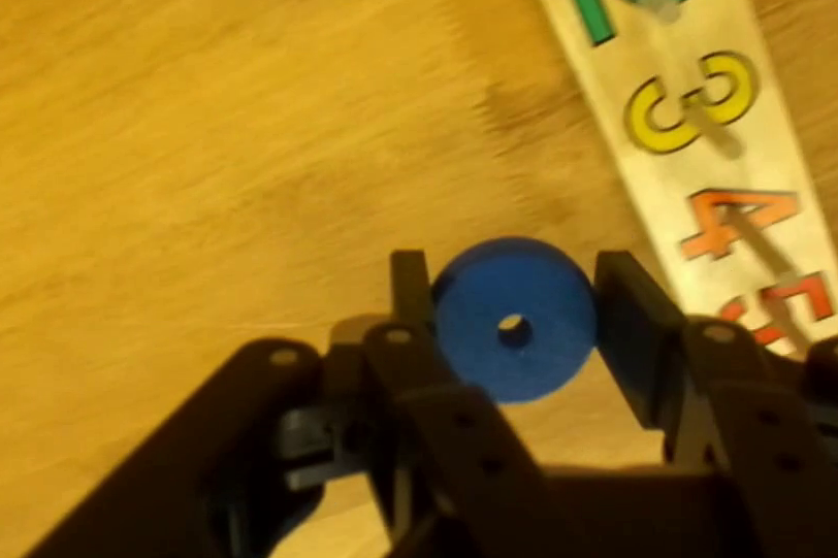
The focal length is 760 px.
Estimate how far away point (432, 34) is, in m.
0.237
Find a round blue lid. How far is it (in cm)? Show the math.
Location: (486, 326)
Opposite edges: (498, 239), (532, 400)
Span in the image = sqrt((532 - 498)^2 + (400 - 239)^2) = 165 px
Actual span ≈ 3.7 cm
Depth = focal length * actual span / span in the image = 760 * 3.7 / 165 = 17.0 cm
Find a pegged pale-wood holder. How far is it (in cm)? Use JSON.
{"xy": [657, 37], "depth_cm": 23.4}
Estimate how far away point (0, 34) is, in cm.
23.9
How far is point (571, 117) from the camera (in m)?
0.249
